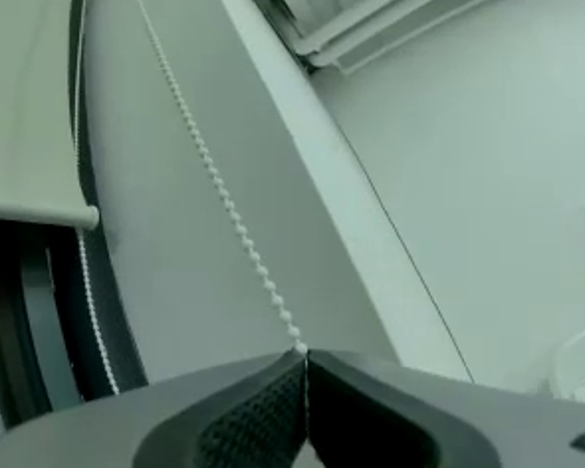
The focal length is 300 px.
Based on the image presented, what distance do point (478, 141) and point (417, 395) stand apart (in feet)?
6.172

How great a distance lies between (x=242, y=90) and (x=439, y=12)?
7.193ft

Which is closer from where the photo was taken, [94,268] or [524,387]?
[94,268]

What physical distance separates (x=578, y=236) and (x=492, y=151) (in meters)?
0.676

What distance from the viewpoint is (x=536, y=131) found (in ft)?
4.461

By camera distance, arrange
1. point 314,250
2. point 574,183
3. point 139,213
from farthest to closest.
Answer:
point 574,183 > point 139,213 > point 314,250

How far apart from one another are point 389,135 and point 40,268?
1.878 metres

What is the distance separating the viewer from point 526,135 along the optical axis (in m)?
1.385

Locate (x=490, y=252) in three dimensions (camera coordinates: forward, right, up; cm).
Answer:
(143.3, 106.7, -11.8)

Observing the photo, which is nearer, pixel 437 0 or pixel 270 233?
pixel 270 233

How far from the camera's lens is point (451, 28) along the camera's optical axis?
1646 millimetres

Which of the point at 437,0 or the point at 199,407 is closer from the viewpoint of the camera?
the point at 199,407

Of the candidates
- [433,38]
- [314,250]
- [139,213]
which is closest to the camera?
[314,250]

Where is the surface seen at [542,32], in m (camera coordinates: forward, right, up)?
(1.345, 1.649, 1.307)

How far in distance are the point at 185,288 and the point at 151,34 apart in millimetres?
319

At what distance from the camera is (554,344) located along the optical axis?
1.223 m

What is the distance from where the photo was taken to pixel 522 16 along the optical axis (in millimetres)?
1411

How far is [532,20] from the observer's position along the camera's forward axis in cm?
137.6

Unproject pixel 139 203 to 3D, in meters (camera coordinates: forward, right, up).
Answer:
(0.299, -0.162, 0.031)

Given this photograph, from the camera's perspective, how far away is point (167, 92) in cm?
29.7

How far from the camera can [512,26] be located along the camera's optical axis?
1445 mm

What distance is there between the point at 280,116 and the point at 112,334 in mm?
260

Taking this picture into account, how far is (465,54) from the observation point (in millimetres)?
1594
